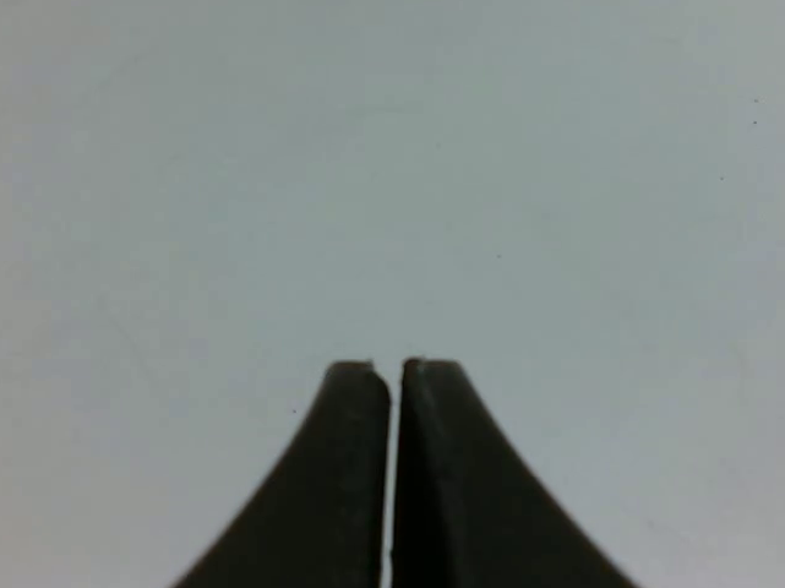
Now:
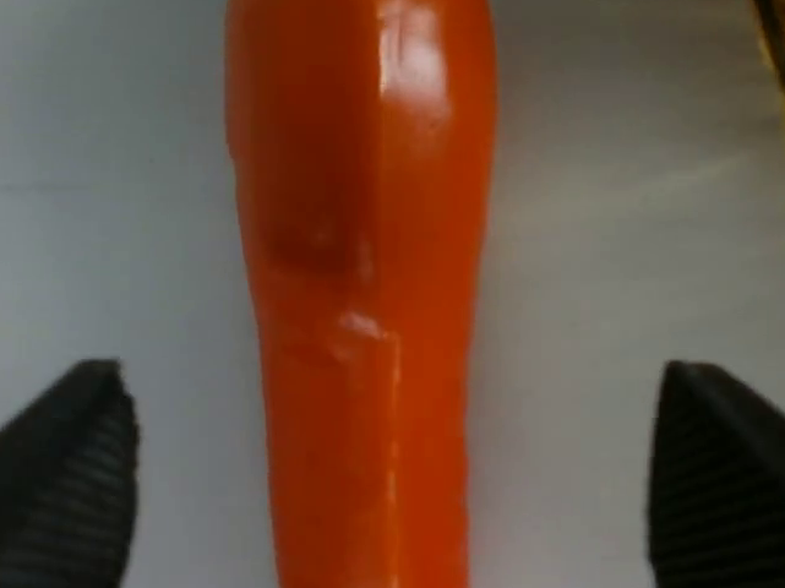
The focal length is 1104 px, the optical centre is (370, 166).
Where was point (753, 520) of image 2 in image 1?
on the gripper
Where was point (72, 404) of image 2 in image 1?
on the gripper
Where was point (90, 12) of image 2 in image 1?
out of view
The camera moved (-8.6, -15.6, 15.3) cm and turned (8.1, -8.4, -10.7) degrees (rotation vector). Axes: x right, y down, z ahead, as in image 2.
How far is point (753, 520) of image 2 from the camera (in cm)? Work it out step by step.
In image 1: it moves with the camera, so can't triangulate
Estimated depth ≈ 9.2 cm
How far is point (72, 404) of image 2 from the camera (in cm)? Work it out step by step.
In image 1: it moves with the camera, so can't triangulate
Estimated depth ≈ 10.2 cm
